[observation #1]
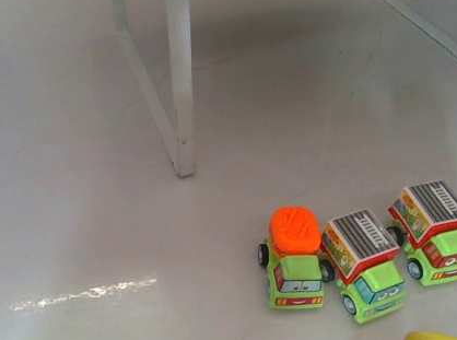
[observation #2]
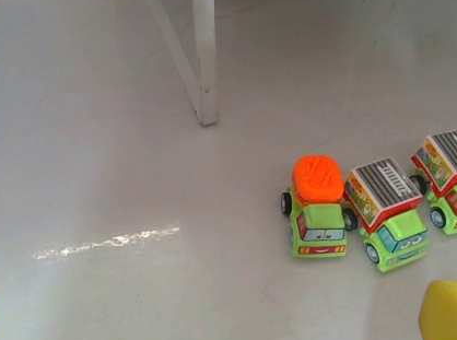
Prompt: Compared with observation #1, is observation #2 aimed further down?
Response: yes

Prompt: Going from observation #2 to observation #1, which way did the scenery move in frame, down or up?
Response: down

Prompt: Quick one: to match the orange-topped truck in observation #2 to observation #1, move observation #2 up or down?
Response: down

